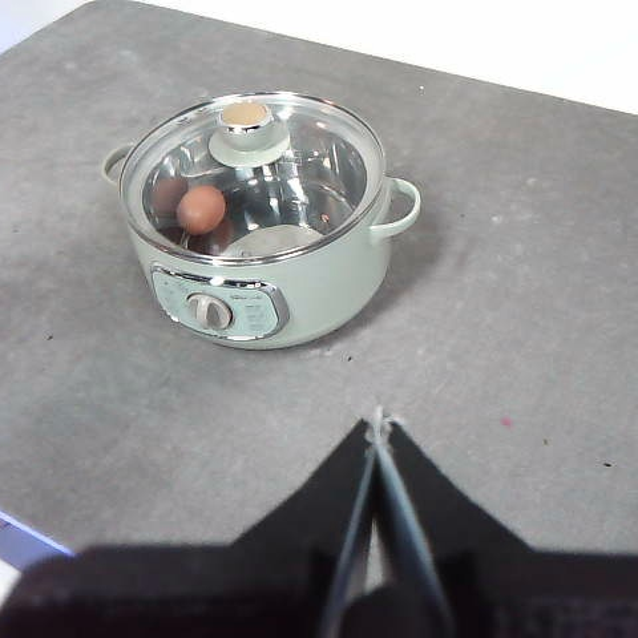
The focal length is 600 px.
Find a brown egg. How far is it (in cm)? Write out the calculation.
Position in the image: (200, 209)
Edge pixels: (183, 227), (220, 190)
Apparent span = √((220 − 183)² + (227 − 190)²) = 52 px
Real span ≈ 5.1 cm
Depth = focal length × real span / apparent span = 600 × 5.1 / 52 = 58.8 cm
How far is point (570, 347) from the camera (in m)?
0.578
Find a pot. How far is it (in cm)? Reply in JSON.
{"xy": [267, 265], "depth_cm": 47.7}
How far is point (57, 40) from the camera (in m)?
0.947
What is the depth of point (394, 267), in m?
0.647
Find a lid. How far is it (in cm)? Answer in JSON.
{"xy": [253, 178], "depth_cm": 60.8}
